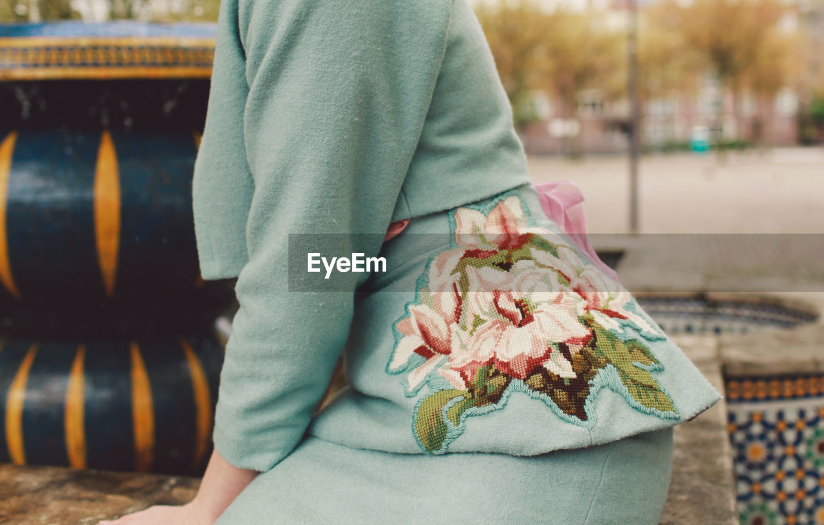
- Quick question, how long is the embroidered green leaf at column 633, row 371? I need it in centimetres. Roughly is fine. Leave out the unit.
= 12
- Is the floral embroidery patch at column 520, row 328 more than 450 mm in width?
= nope
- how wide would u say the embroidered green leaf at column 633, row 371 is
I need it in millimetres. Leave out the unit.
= 42
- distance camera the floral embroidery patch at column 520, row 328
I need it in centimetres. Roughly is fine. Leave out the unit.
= 117
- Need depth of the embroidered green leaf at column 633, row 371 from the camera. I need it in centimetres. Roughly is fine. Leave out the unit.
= 116
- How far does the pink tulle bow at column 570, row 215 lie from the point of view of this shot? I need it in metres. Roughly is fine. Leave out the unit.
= 1.36
